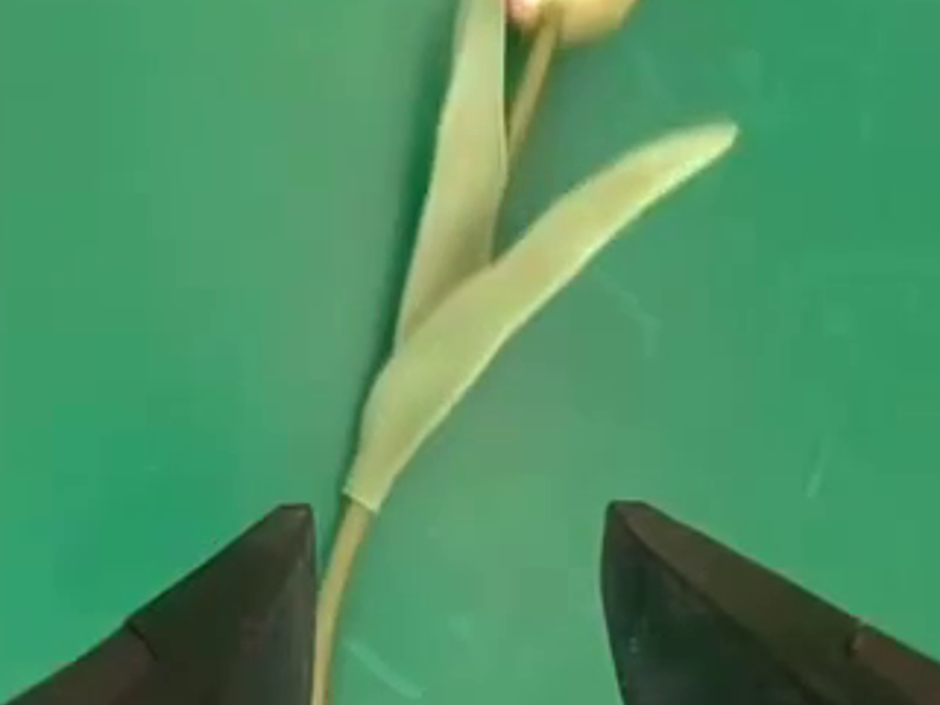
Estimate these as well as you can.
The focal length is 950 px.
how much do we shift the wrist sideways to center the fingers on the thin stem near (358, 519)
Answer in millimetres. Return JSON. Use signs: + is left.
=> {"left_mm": 14}
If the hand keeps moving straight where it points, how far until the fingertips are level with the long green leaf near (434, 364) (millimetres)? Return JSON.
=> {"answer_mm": 94}
